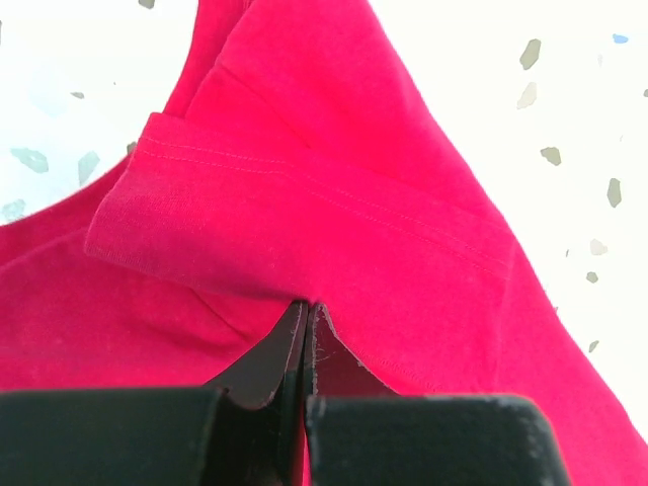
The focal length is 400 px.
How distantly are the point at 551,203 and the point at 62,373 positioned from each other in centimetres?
27.6

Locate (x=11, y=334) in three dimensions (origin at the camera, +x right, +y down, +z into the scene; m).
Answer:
(-0.128, 0.036, 0.157)

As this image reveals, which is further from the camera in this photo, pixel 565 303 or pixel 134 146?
pixel 565 303

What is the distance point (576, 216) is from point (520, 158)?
2.41 inches

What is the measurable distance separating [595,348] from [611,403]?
2.09 inches

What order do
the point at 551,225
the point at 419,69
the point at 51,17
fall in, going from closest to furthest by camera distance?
the point at 51,17, the point at 419,69, the point at 551,225

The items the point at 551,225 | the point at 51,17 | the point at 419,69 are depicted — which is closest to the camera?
the point at 51,17

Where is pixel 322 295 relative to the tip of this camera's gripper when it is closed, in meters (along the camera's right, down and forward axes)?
(0.005, -0.004, 0.019)

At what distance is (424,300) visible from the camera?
0.19 metres

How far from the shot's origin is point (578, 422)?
0.23m

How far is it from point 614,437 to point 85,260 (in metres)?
0.31

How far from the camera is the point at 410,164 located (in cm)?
18.9

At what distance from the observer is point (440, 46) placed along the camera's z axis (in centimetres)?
20.5

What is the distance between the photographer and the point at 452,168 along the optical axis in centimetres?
19.5

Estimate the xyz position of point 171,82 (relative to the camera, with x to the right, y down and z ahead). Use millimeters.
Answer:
(-68, -70, 168)

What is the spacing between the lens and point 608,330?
282 millimetres

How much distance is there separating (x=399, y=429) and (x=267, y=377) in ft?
0.18

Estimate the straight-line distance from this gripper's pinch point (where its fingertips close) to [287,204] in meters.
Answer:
0.05

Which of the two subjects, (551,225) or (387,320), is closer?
(387,320)

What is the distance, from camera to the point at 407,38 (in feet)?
0.65

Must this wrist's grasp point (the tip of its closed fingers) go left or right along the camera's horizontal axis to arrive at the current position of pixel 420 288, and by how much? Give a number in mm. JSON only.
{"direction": "right", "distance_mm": 51}

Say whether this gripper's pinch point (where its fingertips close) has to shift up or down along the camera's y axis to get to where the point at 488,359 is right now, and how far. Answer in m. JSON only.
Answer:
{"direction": "down", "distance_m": 0.034}

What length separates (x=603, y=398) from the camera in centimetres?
23.3

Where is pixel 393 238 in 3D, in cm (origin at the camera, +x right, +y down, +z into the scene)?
(2.9, -0.4, 18.4)

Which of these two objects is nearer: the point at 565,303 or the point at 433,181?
the point at 433,181

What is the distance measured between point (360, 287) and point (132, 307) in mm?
99

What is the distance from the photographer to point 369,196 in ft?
0.59
